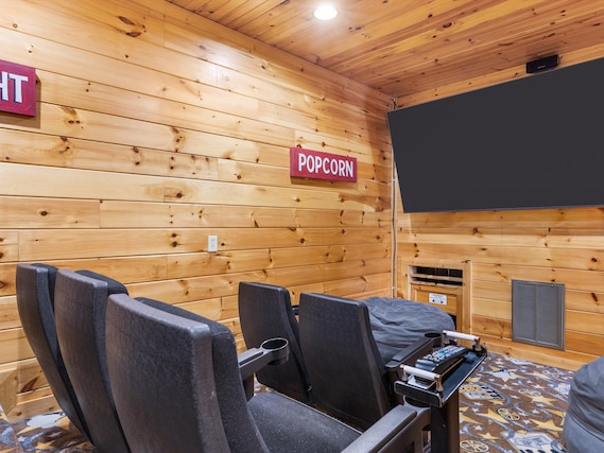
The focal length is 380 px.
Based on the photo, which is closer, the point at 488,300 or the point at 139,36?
the point at 139,36

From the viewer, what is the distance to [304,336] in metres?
1.80

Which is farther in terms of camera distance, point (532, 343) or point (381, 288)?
point (381, 288)

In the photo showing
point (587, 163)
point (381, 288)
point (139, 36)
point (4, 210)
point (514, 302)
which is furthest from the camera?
point (381, 288)

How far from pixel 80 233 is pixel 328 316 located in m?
1.47

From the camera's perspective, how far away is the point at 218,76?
2735 mm

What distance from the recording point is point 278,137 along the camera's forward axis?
3132 millimetres

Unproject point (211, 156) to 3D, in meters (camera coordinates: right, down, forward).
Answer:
(-0.64, -0.49, 2.70)

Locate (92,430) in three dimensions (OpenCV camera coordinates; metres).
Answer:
(-0.70, 0.68, 1.28)

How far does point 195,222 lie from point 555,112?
2.85 m

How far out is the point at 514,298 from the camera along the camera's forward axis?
3469 mm

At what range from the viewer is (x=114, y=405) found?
1.06m

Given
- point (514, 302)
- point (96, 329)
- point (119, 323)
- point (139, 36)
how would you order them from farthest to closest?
point (514, 302)
point (139, 36)
point (96, 329)
point (119, 323)

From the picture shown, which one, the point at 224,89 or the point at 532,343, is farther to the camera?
the point at 532,343

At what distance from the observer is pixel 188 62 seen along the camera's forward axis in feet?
8.44

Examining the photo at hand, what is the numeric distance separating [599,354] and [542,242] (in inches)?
38.3

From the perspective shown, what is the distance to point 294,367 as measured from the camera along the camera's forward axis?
1.97 meters

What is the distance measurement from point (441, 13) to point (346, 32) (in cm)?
67

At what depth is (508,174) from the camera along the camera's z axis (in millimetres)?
3308

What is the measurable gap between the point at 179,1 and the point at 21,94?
115 centimetres

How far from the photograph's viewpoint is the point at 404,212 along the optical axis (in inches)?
160

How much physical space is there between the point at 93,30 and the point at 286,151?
5.03 ft

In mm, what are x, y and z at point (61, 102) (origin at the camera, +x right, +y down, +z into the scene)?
(-1299, -669, 2068)
